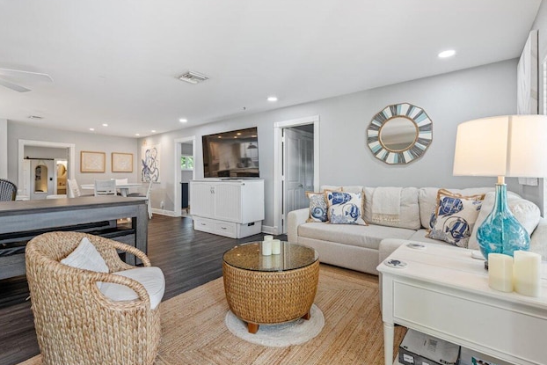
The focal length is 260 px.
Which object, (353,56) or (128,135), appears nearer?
(353,56)

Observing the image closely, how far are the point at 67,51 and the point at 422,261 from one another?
351cm

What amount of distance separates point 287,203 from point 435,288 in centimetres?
372

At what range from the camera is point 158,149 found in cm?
737

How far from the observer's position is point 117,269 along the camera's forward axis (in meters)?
1.80

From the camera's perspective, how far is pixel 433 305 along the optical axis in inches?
48.5

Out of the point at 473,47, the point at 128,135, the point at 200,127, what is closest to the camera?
the point at 473,47

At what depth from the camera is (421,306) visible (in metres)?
1.26

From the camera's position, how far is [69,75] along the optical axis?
311 cm

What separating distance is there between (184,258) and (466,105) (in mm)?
3904

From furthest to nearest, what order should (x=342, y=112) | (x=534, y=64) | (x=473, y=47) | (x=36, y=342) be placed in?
(x=342, y=112)
(x=473, y=47)
(x=534, y=64)
(x=36, y=342)

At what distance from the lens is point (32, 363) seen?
1.49 meters

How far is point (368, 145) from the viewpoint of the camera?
143 inches

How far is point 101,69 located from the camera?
9.64 feet

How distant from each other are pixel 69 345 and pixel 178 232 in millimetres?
3729

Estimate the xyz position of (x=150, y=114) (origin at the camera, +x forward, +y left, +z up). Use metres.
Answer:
(5.12, 2.45, 1.35)

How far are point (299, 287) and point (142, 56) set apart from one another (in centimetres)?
267

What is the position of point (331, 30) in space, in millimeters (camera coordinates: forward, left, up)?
(2175, -485, 1285)

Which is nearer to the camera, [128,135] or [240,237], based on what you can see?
[240,237]

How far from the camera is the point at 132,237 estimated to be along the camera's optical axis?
9.24 feet

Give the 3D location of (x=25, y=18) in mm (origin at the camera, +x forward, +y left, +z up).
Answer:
(1979, 1913, 1270)

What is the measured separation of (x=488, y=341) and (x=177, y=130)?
694cm

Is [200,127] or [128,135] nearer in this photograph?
[200,127]
